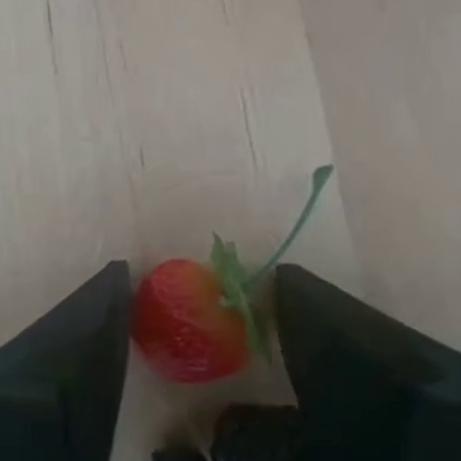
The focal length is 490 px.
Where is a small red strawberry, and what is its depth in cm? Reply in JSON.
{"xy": [198, 334], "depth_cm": 9.2}
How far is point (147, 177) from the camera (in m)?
0.105
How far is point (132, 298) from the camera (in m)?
0.097
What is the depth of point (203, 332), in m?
0.092
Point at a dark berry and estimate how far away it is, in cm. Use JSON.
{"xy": [259, 451], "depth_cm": 9.3}
